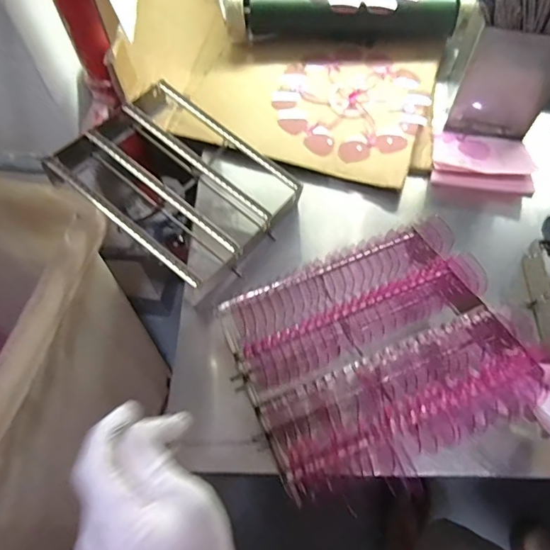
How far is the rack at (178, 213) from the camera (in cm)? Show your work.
Endpoints: (85, 129), (247, 252)
Actual size: about 32.3 cm
Apparent size = sqrt((247 - 85)^2 + (252 - 129)^2) = 203 px
Focal length: about 460 px
Depth = focal length * actual size / apparent size = 460 * 32.3 / 203 = 73.2 cm
